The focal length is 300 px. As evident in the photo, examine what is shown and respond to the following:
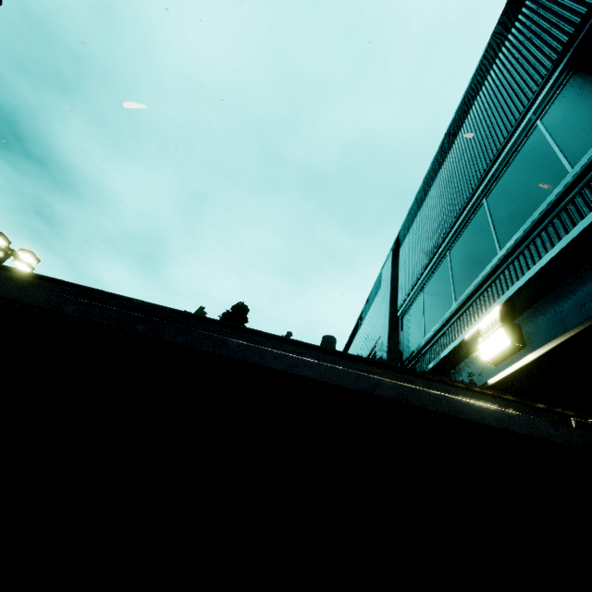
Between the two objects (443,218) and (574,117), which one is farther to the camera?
(443,218)

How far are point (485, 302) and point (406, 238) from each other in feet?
16.8

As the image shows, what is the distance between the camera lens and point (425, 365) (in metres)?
5.11

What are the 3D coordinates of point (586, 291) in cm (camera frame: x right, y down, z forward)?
(236, -3, 240)

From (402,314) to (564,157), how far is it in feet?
15.2

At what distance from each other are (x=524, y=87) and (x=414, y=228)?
3945mm

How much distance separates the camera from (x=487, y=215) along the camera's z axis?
179 inches

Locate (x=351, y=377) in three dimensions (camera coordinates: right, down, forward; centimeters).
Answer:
(31, 45, 163)

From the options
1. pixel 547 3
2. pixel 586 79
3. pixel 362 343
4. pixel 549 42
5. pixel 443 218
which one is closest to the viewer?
pixel 586 79

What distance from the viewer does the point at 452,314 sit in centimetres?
460

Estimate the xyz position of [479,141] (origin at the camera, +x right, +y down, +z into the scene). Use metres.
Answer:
(3.21, -2.69, 5.17)

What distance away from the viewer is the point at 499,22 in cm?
496

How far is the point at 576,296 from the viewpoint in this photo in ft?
8.15

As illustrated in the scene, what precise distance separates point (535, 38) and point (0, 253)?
66.9ft

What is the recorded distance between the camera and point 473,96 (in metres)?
5.79

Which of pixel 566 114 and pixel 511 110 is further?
pixel 511 110

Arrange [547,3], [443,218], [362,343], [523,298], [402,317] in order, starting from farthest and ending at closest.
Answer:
1. [362,343]
2. [402,317]
3. [443,218]
4. [547,3]
5. [523,298]

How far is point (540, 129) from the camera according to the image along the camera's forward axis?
3.74 metres

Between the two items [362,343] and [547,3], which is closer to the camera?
[547,3]

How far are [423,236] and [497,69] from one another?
3.19 metres

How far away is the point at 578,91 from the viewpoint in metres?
3.24

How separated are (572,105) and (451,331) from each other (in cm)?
299

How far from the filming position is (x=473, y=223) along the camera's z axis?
195 inches
